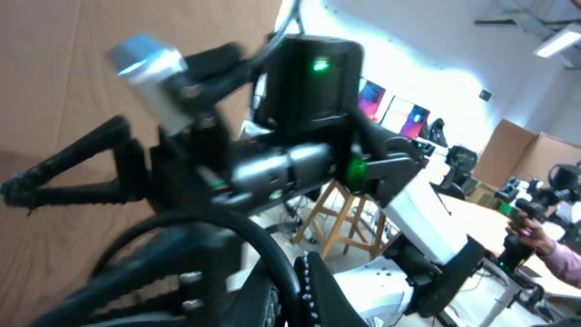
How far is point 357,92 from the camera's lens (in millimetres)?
224

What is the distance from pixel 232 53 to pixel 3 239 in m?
0.56

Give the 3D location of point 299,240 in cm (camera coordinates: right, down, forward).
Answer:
(5.2, 61.3, 237.6)

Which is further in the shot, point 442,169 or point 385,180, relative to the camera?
point 442,169

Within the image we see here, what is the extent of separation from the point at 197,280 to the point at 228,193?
50 mm

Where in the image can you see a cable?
(263, 250)

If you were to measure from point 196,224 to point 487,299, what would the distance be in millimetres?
3187

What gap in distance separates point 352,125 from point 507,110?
599.2 cm

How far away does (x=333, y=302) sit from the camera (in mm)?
63

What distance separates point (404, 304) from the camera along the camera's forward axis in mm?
393

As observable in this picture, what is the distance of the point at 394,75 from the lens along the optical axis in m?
4.23

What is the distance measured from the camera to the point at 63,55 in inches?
24.70

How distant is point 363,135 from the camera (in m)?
0.23

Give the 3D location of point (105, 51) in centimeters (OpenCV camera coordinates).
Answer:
(-41.4, -24.9, 64.7)

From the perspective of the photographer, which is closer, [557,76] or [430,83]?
[430,83]

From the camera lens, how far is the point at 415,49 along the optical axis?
4174mm

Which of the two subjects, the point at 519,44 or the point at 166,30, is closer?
the point at 166,30

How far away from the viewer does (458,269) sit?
1.265 feet
